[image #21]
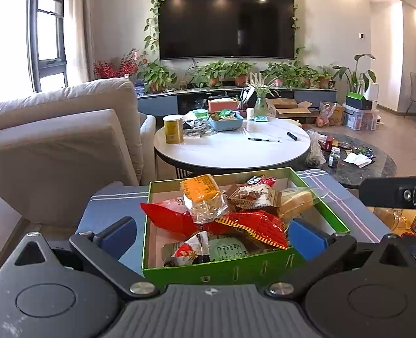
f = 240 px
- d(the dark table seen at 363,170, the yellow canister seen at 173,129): 89.9 centimetres
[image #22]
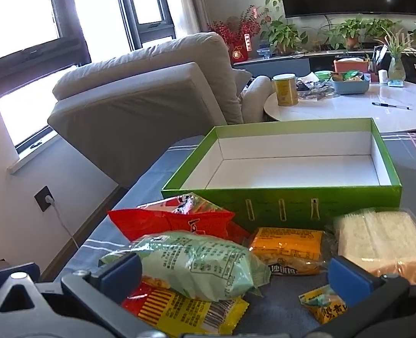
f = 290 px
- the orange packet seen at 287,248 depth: 26.6 centimetres
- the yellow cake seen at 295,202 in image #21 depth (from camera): 33.2 centimetres
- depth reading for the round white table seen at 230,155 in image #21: 92.8 centimetres
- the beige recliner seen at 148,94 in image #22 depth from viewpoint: 68.6 centimetres
